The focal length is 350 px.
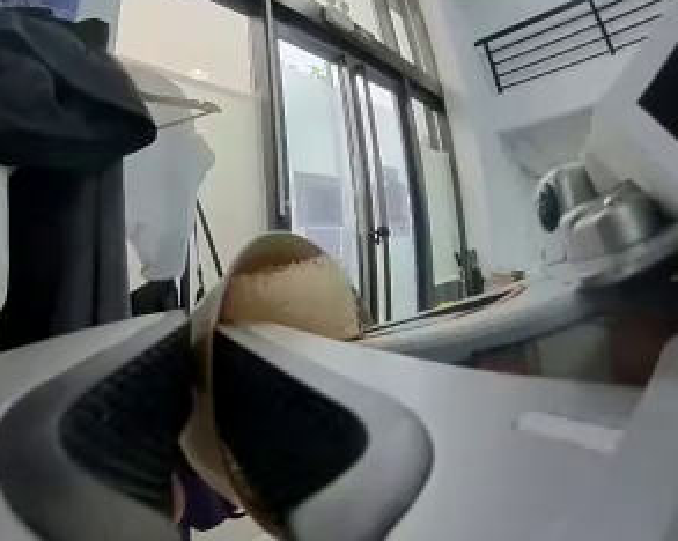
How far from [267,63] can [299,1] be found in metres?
0.698

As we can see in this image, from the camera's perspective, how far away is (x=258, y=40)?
1.695m

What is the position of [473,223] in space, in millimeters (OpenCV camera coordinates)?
(1422, -437, 3907)

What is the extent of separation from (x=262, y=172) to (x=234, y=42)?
0.793 meters

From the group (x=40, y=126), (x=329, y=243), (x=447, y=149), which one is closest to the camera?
(x=40, y=126)

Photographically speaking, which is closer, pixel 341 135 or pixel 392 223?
pixel 341 135

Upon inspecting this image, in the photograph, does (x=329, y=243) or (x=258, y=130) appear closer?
(x=258, y=130)

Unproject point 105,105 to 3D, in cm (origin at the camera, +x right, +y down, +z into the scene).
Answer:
(-35.3, -24.5, 41.1)

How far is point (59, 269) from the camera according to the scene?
0.451 metres

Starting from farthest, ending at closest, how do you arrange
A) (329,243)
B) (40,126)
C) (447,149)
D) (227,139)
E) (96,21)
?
1. (447,149)
2. (329,243)
3. (227,139)
4. (96,21)
5. (40,126)

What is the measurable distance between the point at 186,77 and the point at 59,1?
2.670 ft

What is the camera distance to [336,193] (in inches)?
88.13

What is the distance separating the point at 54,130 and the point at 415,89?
3630 millimetres

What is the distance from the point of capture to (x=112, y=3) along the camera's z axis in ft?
2.352

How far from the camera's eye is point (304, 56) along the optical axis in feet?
6.730

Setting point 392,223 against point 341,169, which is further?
point 392,223

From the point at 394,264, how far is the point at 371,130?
3.250 ft

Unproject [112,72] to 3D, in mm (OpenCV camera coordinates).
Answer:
(-388, -341, 454)

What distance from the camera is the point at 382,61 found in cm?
272.9

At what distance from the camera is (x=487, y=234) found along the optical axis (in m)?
3.846

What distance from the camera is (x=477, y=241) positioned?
3902mm

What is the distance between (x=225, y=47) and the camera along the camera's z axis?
1.569 meters
